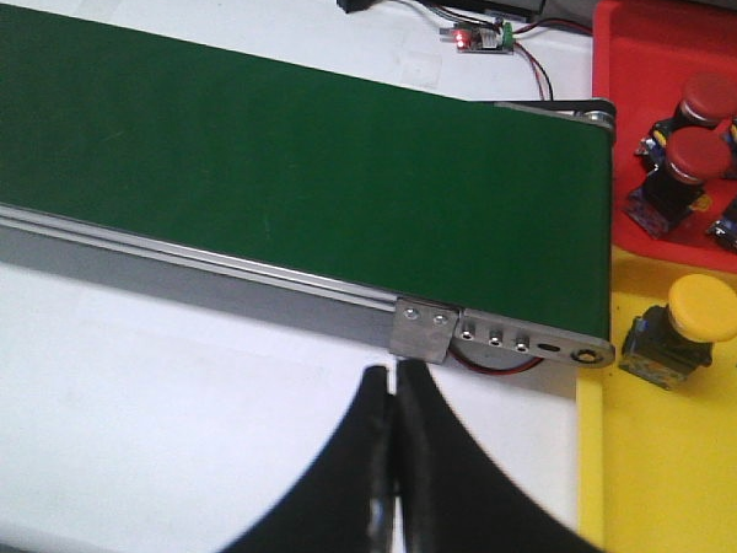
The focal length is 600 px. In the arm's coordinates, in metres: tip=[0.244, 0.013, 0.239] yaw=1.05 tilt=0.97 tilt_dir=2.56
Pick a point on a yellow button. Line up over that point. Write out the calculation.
Yellow button: pixel (705, 309)
Going straight down, the gripper lands: below the picture
Offset right in the picture ≈ 0.167 m
Offset up in the picture ≈ 0.107 m
Picture right, in the arm's axes = (cos(yaw), sin(yaw)) = (cos(1.05), sin(1.05)) = (0.498, 0.867)
Picture up, in the arm's axes = (-sin(yaw), cos(yaw)) = (-0.867, 0.498)
Move = offset right * picture right + offset up * picture up = 0.167 * (0.498, 0.867) + 0.107 * (-0.867, 0.498) = (-0.010, 0.198) m
Goal = tip + move = (0.244, 0.013) + (-0.010, 0.198) = (0.234, 0.211) m
Distance to move = sqrt((-0.010)^2 + 0.198^2) = 0.198 m
Lined up before moving (within 0.02 m)? 0.198 >= 0.02, so no
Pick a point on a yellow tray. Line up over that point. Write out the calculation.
Yellow tray: pixel (683, 465)
Going straight down, the gripper lands: below the picture
Offset right in the picture ≈ 0.176 m
Offset up in the picture ≈ 0.051 m
Picture right, in the arm's axes = (cos(yaw), sin(yaw)) = (cos(1.05), sin(1.05)) = (0.498, 0.867)
Picture up, in the arm's axes = (-sin(yaw), cos(yaw)) = (-0.867, 0.498)
Move = offset right * picture right + offset up * picture up = 0.176 * (0.498, 0.867) + 0.051 * (-0.867, 0.498) = (0.043, 0.178) m
Goal = tip + move = (0.244, 0.013) + (0.043, 0.178) = (0.287, 0.191) m
Distance to move = sqrt(0.043^2 + 0.178^2) = 0.183 m
Lined up before moving (within 0.02 m)? 0.183 >= 0.02, so no
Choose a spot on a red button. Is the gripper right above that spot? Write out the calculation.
Red button: pixel (710, 94)
Going straight down, the gripper lands: below the picture
Offset right in the picture ≈ 0.216 m
Offset up in the picture ≈ 0.261 m
Picture right, in the arm's axes = (cos(yaw), sin(yaw)) = (cos(1.05), sin(1.05)) = (0.498, 0.867)
Picture up, in the arm's axes = (-sin(yaw), cos(yaw)) = (-0.867, 0.498)
Move = offset right * picture right + offset up * picture up = 0.216 * (0.498, 0.867) + 0.261 * (-0.867, 0.498) = (-0.119, 0.317) m
Goal = tip + move = (0.244, 0.013) + (-0.119, 0.317) = (0.125, 0.330) m
Distance to move = sqrt((-0.119)^2 + 0.317^2) = 0.339 m
Lined up (within 0.02 m)? 0.339 >= 0.02, so no
